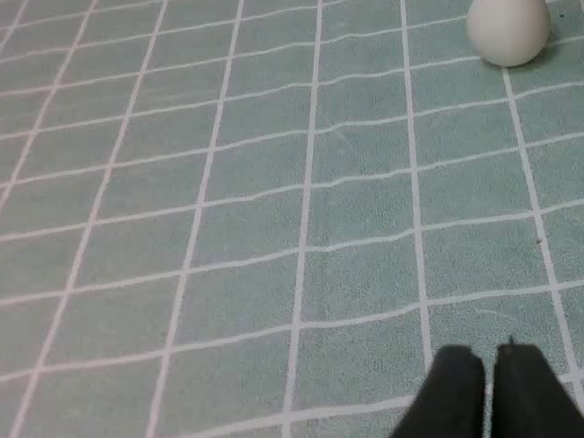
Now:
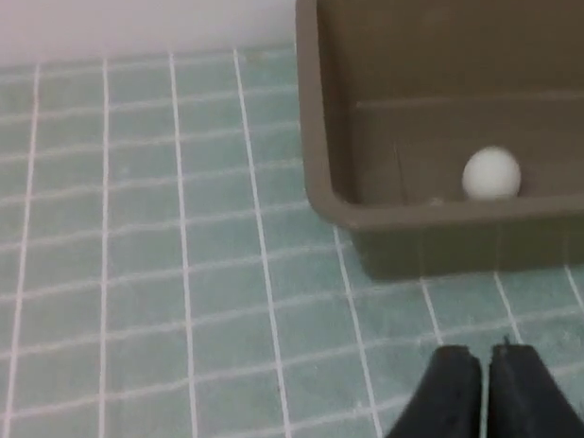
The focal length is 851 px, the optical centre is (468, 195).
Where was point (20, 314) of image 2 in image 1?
[210, 167]
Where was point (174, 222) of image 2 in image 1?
[397, 70]
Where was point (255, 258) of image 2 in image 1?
[499, 99]
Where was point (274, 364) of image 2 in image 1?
[530, 213]
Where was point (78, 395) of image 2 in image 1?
[272, 250]
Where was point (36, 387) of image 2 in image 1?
[222, 241]
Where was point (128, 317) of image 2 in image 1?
[339, 166]
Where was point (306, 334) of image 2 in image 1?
[575, 176]
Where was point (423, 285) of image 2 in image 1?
out of view
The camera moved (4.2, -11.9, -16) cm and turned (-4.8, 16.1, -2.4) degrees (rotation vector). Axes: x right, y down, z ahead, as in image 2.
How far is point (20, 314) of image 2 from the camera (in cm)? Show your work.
In image 1: (210, 167)
Lens distortion: small
Corrected for the turn = (210, 167) rotated by (4.8, -16.1, 2.4) degrees = (-84, 68)
Shift in y = 68 - 314 = -246 px
Pixels from centre = 68 - 195 = -127 px
Depth = (focal length · move down - pixels from centre · move ahead) / shift = (851 · (-11.9) - (-127) · (-16)) / (-246) = (-10126.9 - 2032) / (-246) = -12158.9 / (-246) = 49.4 cm
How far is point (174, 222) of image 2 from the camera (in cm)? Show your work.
In image 1: (397, 70)
Lens distortion: small
Corrected for the turn = (397, 70) rotated by (4.8, -16.1, 2.4) degrees = (148, -24)
Shift in y = -24 - 222 = -246 px
Pixels from centre = -24 - 195 = -219 px
Depth = (focal length · move down - pixels from centre · move ahead) / shift = (851 · (-11.9) - (-219) · (-16)) / (-246) = (-10126.9 - 3504) / (-246) = -13630.9 / (-246) = 55.4 cm
